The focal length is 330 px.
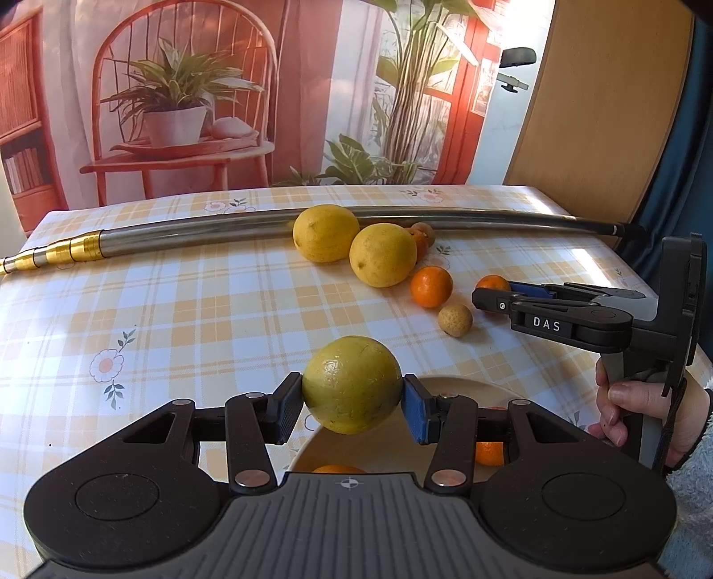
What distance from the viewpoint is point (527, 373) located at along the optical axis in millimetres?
248

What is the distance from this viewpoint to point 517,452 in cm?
6.8

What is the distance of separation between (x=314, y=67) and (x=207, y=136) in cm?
26.6

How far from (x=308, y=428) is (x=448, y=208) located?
301 mm

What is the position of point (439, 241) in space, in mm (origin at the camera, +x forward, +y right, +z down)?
(375, 103, -69)

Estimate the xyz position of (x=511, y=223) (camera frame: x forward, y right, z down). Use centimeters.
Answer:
(40.6, 21.9, -10.4)

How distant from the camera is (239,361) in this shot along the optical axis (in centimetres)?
22.5

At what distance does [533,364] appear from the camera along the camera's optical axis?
256 millimetres

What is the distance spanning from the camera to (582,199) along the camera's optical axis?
573 millimetres

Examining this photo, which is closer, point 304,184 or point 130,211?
point 130,211

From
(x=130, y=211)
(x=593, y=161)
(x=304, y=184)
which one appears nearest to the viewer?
(x=130, y=211)

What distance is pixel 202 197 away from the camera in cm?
39.3

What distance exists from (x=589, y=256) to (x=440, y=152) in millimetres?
457

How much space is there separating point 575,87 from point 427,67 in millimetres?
326

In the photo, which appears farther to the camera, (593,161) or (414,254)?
(593,161)

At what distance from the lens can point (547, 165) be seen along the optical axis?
58.8 cm

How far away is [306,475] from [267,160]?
73.3 cm

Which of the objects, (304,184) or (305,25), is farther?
(304,184)

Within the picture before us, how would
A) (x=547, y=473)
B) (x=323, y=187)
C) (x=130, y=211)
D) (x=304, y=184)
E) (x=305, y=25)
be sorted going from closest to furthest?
1. (x=547, y=473)
2. (x=130, y=211)
3. (x=323, y=187)
4. (x=305, y=25)
5. (x=304, y=184)

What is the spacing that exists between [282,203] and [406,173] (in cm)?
46.9

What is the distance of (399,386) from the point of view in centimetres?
13.2

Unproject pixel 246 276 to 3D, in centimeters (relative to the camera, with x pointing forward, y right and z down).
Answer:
(28.9, -9.3, -2.2)

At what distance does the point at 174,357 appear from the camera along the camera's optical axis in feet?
0.716
